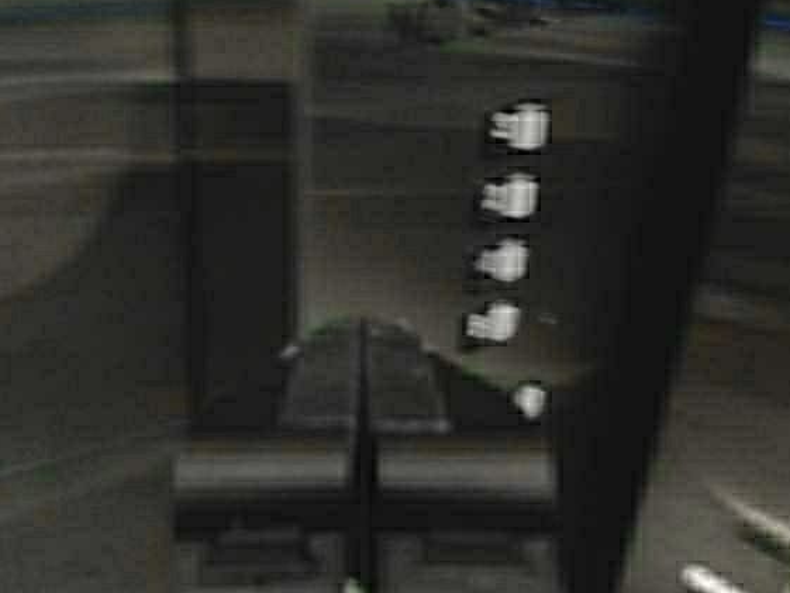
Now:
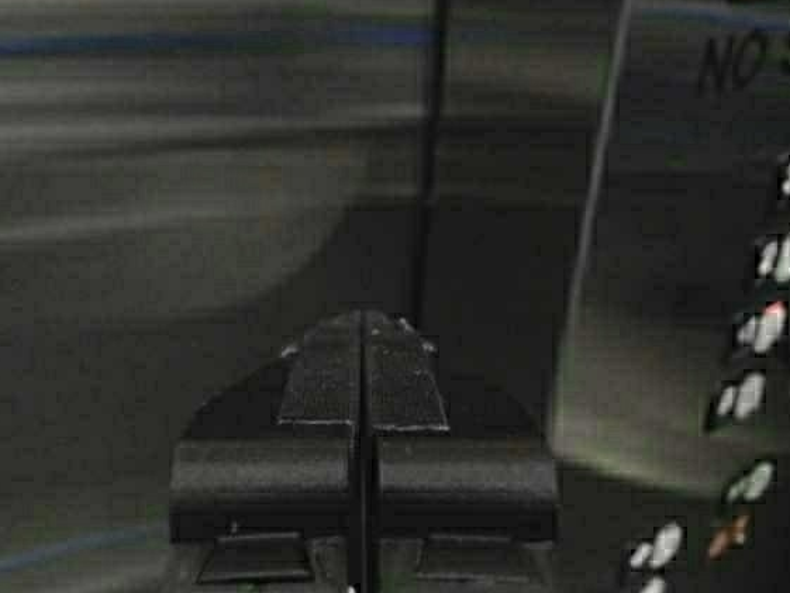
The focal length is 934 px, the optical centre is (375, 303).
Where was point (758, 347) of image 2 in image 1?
[503, 278]
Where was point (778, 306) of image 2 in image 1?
[515, 241]
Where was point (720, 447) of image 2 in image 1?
[479, 367]
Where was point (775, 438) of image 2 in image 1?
[536, 361]
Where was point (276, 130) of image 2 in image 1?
[32, 93]
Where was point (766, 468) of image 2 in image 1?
[533, 388]
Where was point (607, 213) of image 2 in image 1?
[322, 153]
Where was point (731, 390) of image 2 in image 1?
[478, 319]
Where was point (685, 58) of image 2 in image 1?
[374, 21]
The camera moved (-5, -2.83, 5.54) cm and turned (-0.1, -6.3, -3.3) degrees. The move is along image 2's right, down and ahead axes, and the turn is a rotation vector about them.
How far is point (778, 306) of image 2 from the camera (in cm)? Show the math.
In image 1: (515, 241)
Lens distortion: small
Without the rotation = (515, 241) rotated by (0.1, 6.3, 3.3) degrees = (626, 249)
Disparity in x = 626 − 778 = -152 px
Pixels from centre = 626 − 375 = 251 px
Depth = (focal length × move right − pixels from centre × move ahead) / disparity = (934 × (-5) − 251 × 5.54) / (-152) = (-4670 − 1390.54) / (-152) = -6060.54 / (-152) = 39.9 cm
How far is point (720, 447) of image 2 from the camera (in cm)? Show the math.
In image 1: (479, 367)
Lens distortion: small
Without the rotation = (479, 367) rotated by (0.1, 6.3, 3.3) degrees = (581, 376)
Disparity in x = 581 − 720 = -139 px
Pixels from centre = 581 − 375 = 206 px
Depth = (focal length × move right − pixels from centre × move ahead) / disparity = (934 × (-5) − 206 × 5.54) / (-139) = (-4670 − 1141.24) / (-139) = -5811.24 / (-139) = 41.8 cm
